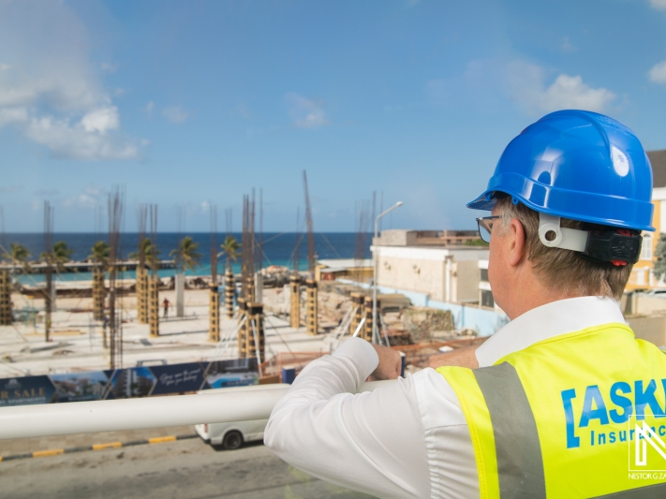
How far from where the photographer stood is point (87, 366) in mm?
14793

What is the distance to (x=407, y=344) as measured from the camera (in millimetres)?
17472

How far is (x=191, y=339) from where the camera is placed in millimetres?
19228

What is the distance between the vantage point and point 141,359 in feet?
51.8

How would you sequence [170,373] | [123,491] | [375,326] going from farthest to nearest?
1. [375,326]
2. [170,373]
3. [123,491]

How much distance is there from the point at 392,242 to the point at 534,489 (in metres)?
27.4

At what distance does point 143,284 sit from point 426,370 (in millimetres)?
22930

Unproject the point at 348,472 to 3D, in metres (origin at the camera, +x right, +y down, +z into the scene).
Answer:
(0.02, 0.21, 0.53)

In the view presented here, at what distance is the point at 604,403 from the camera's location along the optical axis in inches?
20.0

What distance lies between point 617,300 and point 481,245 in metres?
24.9

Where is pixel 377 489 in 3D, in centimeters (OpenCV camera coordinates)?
(4, 23, 54)

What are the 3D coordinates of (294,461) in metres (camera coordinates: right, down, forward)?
(-0.04, 0.22, 0.57)

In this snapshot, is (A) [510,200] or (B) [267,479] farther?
(B) [267,479]

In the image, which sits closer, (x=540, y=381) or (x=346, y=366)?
(x=540, y=381)

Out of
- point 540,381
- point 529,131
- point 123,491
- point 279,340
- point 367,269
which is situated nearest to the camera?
point 540,381

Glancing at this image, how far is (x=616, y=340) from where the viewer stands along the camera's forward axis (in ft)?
1.77

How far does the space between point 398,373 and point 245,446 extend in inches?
19.2

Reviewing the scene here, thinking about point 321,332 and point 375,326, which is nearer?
point 375,326

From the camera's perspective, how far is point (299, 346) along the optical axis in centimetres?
1760

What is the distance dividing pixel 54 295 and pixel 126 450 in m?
26.0

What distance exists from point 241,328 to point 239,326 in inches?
61.4

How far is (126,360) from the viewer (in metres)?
16.2

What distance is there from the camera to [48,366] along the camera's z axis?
14.6 meters
